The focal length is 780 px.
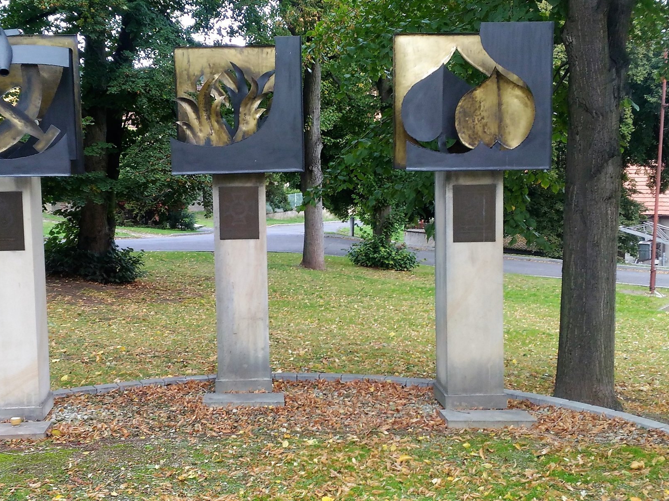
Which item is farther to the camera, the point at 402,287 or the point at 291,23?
the point at 402,287

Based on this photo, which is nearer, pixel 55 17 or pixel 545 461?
pixel 545 461

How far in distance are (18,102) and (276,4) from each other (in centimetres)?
999

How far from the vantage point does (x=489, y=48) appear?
21.4ft

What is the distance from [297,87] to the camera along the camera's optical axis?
6.88 m

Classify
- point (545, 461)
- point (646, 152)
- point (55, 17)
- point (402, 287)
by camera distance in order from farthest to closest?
1. point (646, 152)
2. point (402, 287)
3. point (55, 17)
4. point (545, 461)

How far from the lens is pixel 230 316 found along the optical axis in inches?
280

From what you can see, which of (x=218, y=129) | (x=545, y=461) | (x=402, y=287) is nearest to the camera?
(x=545, y=461)

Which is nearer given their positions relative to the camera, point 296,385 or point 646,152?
point 296,385

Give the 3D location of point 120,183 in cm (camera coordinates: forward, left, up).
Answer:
(1376, 386, 121)

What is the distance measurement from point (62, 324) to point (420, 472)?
7.71m

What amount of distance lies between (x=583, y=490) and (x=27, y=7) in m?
11.6

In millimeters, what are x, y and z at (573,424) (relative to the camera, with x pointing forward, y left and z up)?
(6587, -1954, -1432)

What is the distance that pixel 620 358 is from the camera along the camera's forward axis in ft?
38.4

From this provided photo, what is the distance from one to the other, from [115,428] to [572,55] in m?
5.12

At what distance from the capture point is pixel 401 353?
10.5m

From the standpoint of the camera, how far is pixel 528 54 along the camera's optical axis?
6.57 metres

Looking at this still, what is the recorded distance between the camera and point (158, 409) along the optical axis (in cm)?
679

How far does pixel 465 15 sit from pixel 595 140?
214 centimetres

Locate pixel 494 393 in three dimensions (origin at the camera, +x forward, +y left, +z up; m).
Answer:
(6.90, -1.38, -1.25)

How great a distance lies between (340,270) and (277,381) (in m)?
14.2

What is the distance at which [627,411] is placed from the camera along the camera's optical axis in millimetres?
7989

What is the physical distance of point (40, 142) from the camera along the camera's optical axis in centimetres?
618
